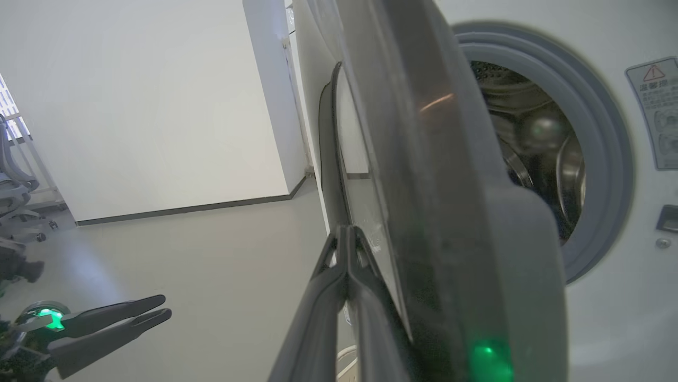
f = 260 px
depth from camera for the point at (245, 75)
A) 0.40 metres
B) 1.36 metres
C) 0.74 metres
B)
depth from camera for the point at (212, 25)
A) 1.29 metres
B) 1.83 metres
A)
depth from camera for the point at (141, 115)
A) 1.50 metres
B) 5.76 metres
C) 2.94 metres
A)
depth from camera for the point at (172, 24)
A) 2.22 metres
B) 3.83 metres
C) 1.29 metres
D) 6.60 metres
C)
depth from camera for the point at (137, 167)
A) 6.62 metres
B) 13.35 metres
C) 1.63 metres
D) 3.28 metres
C)
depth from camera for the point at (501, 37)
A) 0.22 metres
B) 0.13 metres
A)
